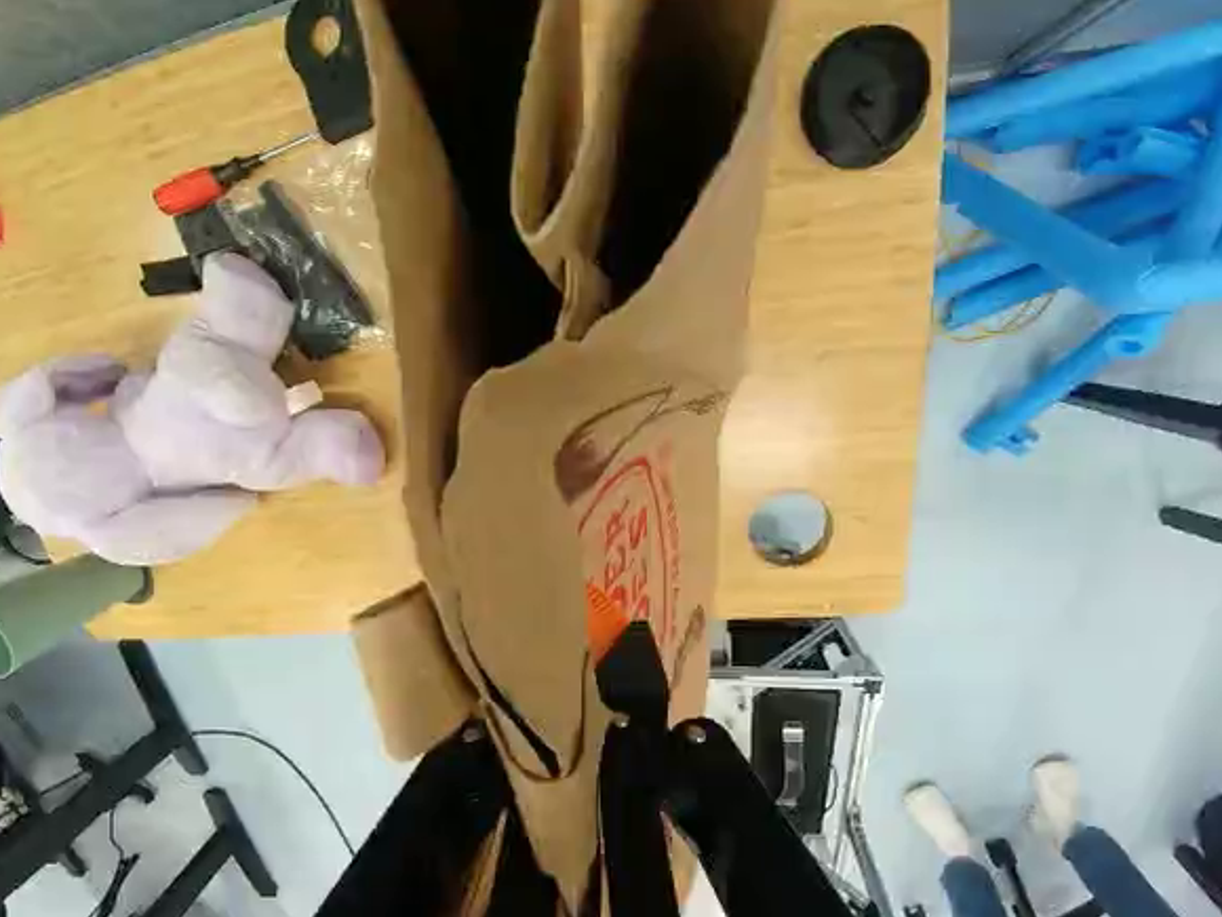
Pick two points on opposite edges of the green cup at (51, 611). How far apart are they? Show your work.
Actual span ≈ 7.4 cm
Opposite edges: (33, 575), (64, 637)
Apparent span = √((64 − 33)² + (637 − 575)²) = 69 px
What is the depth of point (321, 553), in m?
0.591
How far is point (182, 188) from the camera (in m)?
0.443
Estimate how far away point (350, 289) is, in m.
0.471
